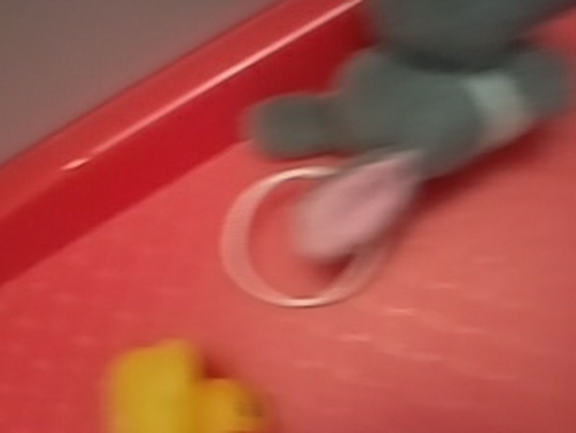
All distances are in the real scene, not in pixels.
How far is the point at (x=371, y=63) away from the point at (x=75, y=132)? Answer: 71 millimetres
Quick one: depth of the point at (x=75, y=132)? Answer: 155 millimetres
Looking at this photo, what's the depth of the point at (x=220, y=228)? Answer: 156 millimetres
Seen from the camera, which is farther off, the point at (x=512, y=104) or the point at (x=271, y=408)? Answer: the point at (x=271, y=408)
